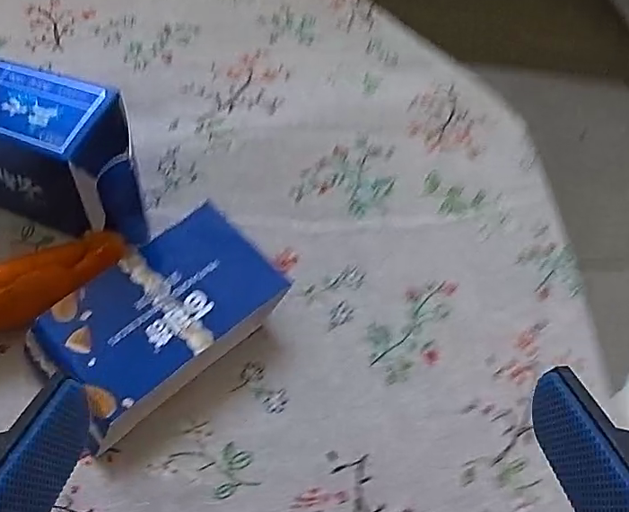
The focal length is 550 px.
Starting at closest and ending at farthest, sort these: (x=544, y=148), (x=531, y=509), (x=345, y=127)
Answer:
1. (x=531, y=509)
2. (x=345, y=127)
3. (x=544, y=148)

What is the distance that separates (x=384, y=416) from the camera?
0.698ft

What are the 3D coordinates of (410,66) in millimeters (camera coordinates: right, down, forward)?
(58, -114, 318)

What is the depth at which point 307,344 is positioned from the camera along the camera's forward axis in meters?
0.226

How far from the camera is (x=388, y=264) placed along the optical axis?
0.810ft

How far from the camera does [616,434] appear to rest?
8.1cm

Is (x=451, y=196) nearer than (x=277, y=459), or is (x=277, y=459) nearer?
(x=277, y=459)

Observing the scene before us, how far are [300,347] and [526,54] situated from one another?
2.258 ft

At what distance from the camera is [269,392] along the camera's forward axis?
21.4 cm

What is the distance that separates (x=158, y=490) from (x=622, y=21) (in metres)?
1.022

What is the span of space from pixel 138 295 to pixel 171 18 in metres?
0.196

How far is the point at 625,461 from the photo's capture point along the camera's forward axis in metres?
0.075

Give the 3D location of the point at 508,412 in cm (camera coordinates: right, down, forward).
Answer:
(8.1, 6.6, 21.5)

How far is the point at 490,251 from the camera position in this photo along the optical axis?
25.5 cm

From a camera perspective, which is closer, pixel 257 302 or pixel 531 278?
pixel 257 302

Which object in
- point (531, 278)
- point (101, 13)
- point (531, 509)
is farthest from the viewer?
point (101, 13)

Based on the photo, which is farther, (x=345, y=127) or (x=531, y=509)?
(x=345, y=127)

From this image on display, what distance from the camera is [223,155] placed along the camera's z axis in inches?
10.45

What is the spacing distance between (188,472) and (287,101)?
0.627 feet

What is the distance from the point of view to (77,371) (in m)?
0.192

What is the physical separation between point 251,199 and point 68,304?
0.097 metres

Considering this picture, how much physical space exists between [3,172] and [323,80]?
17.8cm

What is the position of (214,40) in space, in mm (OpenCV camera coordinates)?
(-60, -128, 311)
